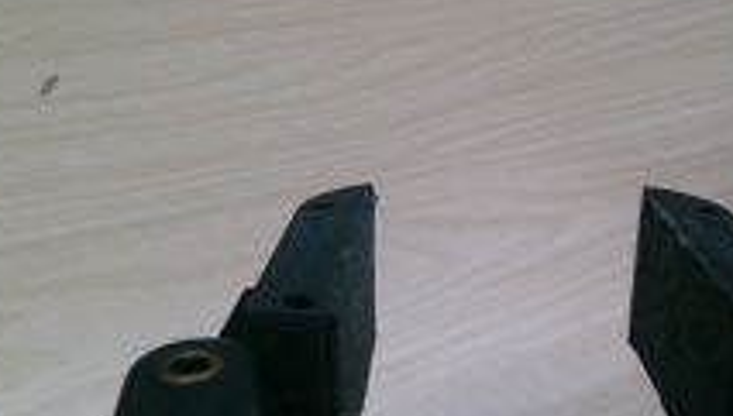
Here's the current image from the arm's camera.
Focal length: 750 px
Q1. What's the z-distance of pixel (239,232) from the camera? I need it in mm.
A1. 299 mm

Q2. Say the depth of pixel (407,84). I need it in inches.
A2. 15 in

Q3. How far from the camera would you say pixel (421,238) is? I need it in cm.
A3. 30 cm

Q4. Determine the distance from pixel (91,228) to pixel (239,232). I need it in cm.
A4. 5 cm

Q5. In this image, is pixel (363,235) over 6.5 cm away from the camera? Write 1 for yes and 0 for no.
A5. 1

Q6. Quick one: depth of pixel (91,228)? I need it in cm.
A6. 30 cm

